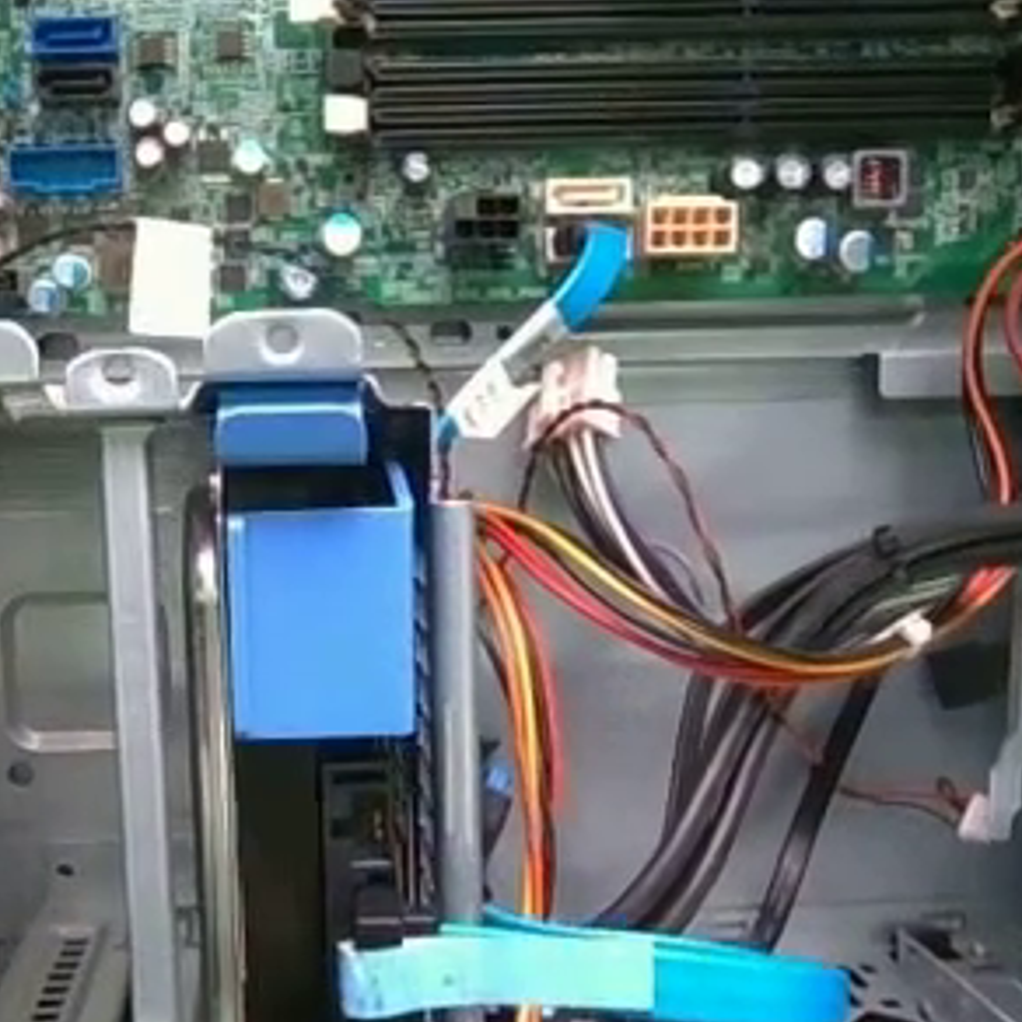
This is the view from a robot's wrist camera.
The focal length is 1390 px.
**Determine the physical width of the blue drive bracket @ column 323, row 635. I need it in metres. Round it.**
Roughly 0.02 m

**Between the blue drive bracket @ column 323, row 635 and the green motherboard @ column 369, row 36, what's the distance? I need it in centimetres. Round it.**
Roughly 17 cm

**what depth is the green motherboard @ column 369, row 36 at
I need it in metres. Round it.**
Roughly 0.27 m

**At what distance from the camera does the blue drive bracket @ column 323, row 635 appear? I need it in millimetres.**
Roughly 158 mm

